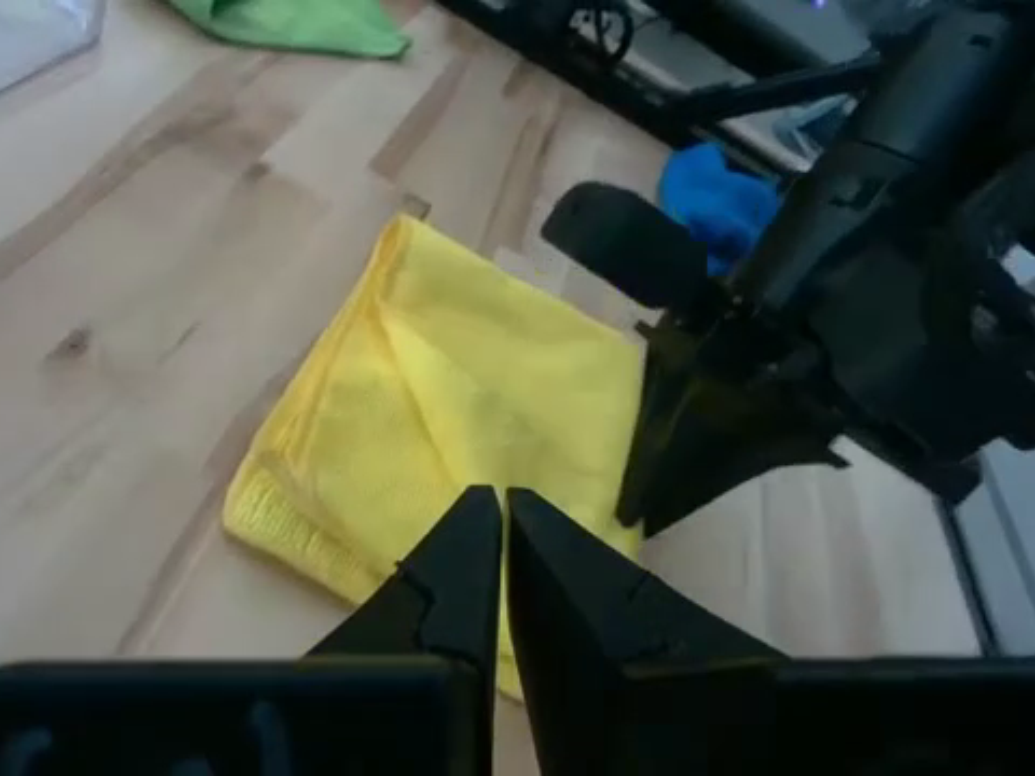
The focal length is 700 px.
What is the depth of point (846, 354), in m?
0.207
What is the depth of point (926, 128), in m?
0.204
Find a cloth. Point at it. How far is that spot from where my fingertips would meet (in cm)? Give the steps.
Where the fingertips would meet: at (502, 518), depth ≈ 11.0 cm
Cloth: at (466, 386), depth ≈ 28.1 cm
Forward = object depth − fingertip depth = 28.1 − 11.0 = 17.1 cm
Right of the fingertips ≈ 0.1 cm
Down from the fingertips ≈ -2.3 cm
Distance = √(forward² + right² + down²) = √(17.1² + 0.1² + (-2.3)²) = 17.3 cm
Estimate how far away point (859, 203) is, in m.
0.209
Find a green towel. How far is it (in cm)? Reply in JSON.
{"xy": [294, 33], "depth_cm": 40.6}
